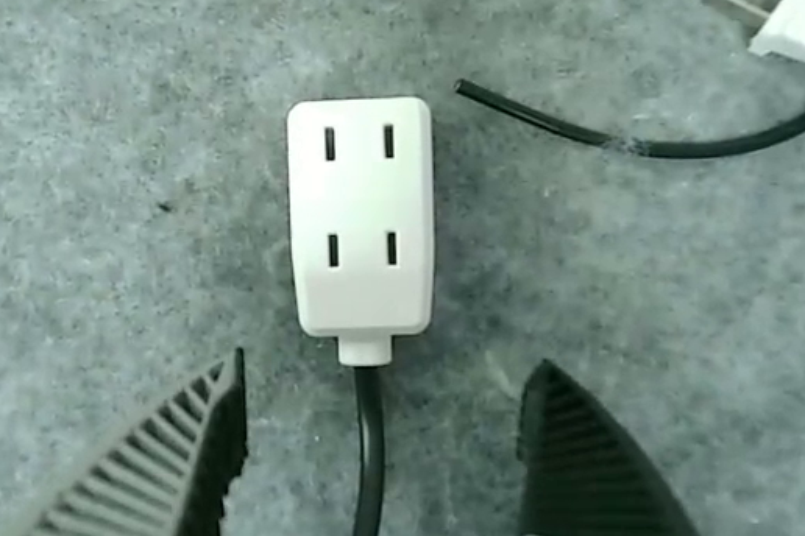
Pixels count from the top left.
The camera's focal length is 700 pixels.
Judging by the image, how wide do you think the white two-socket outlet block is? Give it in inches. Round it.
Somewhere near 1 inch.
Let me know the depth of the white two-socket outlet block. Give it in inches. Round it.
Close to 6 inches.
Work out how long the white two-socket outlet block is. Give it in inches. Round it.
Somewhere around 2 inches.
